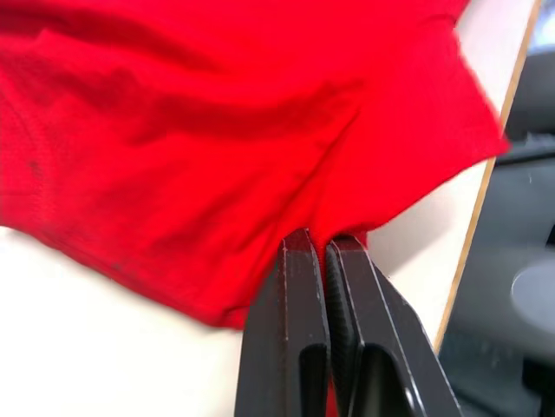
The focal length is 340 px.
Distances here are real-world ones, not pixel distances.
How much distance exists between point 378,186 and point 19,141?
12.9cm

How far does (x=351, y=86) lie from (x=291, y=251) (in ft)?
0.23

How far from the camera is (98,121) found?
12.6cm

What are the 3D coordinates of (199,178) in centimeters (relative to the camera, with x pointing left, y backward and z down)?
(2.6, -11.5, -1.0)

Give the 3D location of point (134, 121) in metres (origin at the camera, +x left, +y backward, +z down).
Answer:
(0.052, -0.124, -0.032)

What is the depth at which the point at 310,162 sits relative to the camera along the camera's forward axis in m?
0.12

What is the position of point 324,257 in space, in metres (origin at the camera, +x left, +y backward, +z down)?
(-0.011, -0.079, 0.012)

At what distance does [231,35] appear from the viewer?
131 mm

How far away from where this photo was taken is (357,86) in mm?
117

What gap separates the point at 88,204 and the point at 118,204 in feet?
0.04

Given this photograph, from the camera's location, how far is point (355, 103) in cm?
11.7

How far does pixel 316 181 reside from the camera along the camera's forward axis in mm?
110

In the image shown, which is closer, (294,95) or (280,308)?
(280,308)

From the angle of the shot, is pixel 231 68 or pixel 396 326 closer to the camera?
pixel 396 326

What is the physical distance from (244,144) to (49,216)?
0.236 feet

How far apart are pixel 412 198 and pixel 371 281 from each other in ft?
0.11

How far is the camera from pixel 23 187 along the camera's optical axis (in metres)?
0.12

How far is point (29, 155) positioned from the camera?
0.12 metres

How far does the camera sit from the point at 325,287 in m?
0.08

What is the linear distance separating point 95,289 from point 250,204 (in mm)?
64
